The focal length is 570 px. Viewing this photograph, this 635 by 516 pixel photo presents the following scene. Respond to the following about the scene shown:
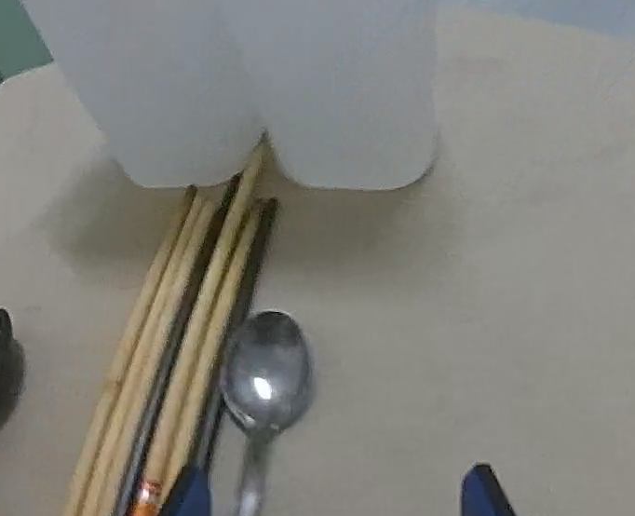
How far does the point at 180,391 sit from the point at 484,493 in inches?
4.04

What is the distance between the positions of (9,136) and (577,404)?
0.342 m

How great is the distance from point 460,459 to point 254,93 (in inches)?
5.86

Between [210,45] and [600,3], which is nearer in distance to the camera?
[210,45]

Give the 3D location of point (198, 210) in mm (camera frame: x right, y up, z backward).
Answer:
(-47, 19, -226)

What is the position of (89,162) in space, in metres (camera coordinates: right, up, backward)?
(-0.115, 0.051, -0.271)

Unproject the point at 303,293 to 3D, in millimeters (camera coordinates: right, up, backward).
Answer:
(-5, -12, -189)

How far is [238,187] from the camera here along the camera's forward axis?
0.741ft

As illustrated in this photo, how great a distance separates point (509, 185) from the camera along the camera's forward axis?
20.7 cm

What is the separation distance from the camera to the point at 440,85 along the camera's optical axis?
257 millimetres

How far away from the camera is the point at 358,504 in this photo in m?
0.139

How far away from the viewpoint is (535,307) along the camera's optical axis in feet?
0.555

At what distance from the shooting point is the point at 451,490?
0.137 m

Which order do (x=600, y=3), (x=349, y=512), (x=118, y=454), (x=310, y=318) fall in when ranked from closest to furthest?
(x=349, y=512), (x=118, y=454), (x=310, y=318), (x=600, y=3)

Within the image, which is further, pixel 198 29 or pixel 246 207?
pixel 246 207

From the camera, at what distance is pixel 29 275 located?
0.225m

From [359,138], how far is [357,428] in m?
0.104

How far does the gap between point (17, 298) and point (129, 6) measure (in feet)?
0.416

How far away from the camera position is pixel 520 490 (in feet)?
0.435

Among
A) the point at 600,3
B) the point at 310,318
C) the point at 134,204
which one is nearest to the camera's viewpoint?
the point at 310,318

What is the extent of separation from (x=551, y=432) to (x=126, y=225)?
181 mm

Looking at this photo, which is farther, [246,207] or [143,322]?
[246,207]

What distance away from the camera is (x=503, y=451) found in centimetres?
14.1
